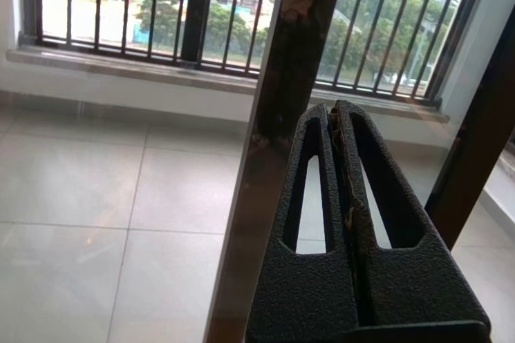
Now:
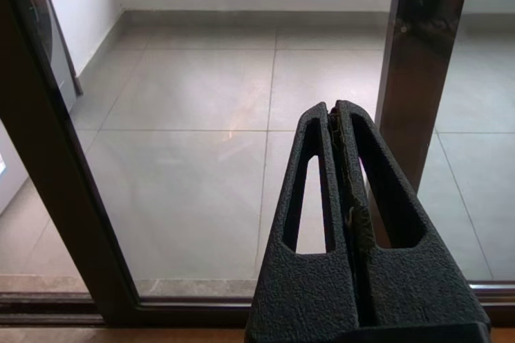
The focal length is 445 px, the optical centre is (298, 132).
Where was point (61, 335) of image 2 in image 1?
out of view
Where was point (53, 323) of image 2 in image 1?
out of view
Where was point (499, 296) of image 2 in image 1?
out of view
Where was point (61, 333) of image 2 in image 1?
out of view
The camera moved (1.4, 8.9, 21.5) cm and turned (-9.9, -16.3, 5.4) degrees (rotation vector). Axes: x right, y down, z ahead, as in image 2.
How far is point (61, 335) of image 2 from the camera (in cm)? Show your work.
Match in image 1: out of view, so can't triangulate
Depth by eye ≈ 102.0 cm
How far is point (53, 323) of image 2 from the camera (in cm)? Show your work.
Match in image 1: out of view, so can't triangulate
Depth by eye ≈ 104.8 cm
